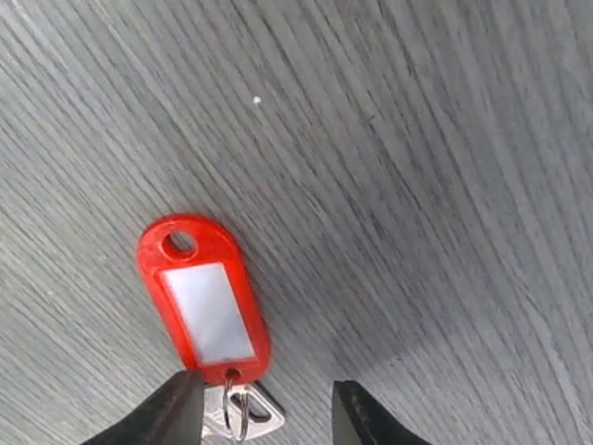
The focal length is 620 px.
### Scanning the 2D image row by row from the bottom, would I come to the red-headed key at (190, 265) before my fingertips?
No.

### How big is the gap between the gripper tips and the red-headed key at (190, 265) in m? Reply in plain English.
That's about 0.037 meters.

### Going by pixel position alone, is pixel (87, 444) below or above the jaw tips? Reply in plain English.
In the shot, pixel (87, 444) is below the jaw tips.

